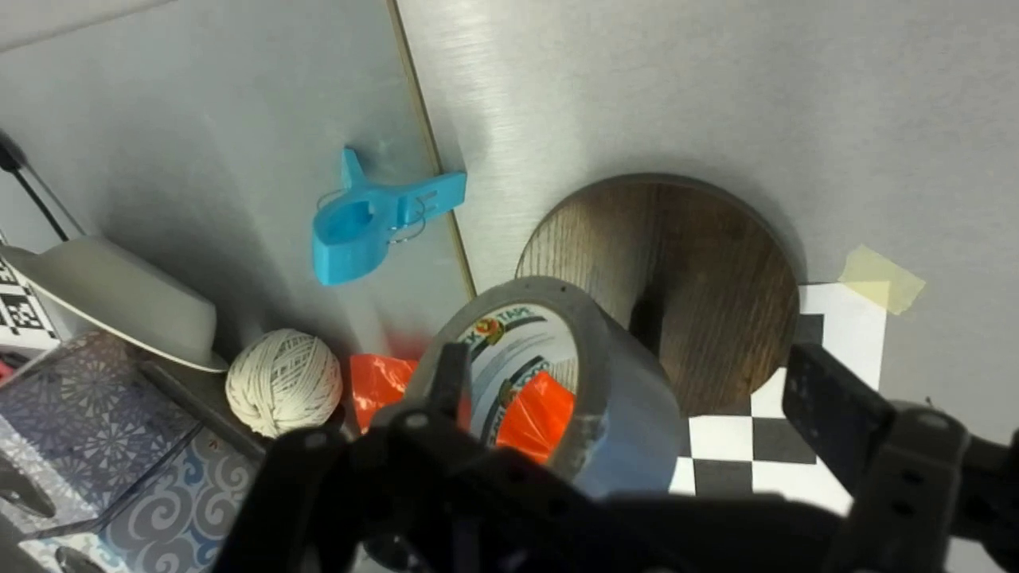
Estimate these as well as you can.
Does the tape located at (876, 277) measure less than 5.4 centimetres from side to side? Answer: Yes.
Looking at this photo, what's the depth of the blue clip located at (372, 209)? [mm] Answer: 297 millimetres.
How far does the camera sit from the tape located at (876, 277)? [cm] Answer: 32.3 centimetres.
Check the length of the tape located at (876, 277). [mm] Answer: 44 millimetres.
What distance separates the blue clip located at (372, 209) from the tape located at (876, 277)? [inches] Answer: 10.8 inches.
